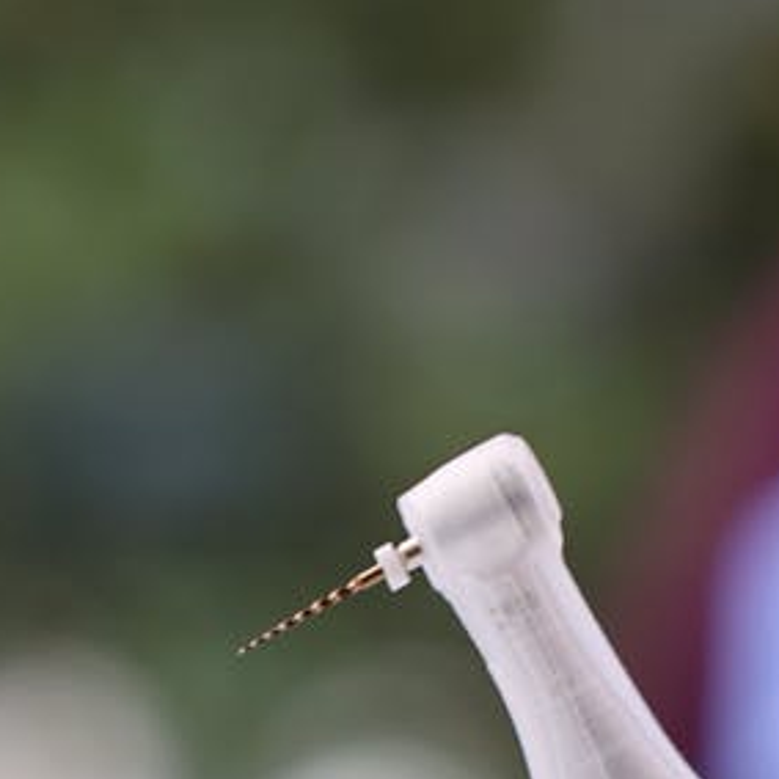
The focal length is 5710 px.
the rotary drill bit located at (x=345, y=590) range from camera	655 mm
